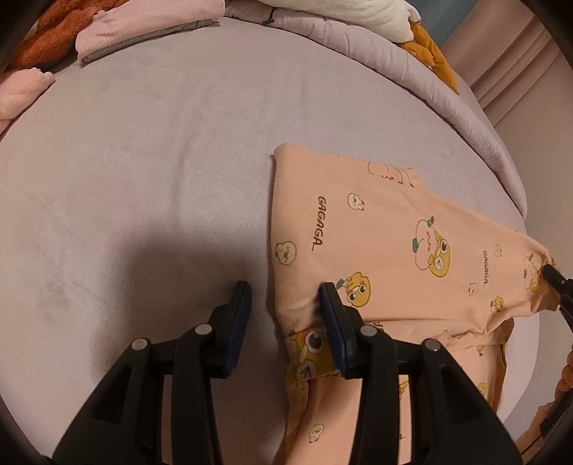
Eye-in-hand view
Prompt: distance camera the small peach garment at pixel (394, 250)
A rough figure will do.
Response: About 14 cm

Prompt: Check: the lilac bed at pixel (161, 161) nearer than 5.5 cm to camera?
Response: No

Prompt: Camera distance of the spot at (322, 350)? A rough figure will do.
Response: About 9 cm

